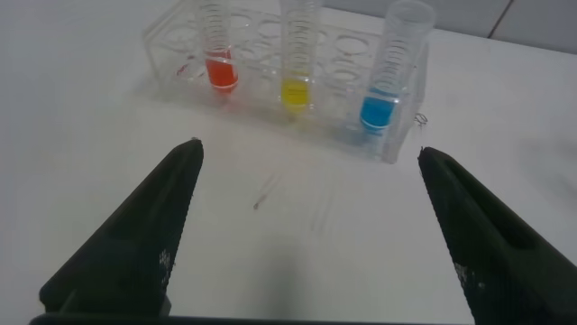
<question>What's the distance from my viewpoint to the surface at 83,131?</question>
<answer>about 28.2cm</answer>
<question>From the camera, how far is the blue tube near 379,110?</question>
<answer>about 24.0cm</answer>
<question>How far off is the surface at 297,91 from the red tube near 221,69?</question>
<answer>about 7.5cm</answer>
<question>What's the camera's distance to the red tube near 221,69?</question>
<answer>about 26.8cm</answer>
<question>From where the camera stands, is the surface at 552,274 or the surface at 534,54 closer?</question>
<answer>the surface at 552,274</answer>
